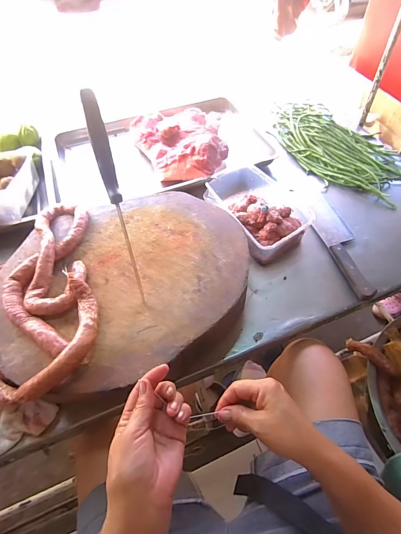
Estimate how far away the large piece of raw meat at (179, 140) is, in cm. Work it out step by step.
Edge pixels: (134, 145), (227, 145)
True size ≈ 26.5 cm
Size in the image = 227 - 134 = 93 px
Focal length ≈ 310 px
Distance from the camera = focal length · true size / size in the image = 310 · 26.5 / 93 = 88.3 cm
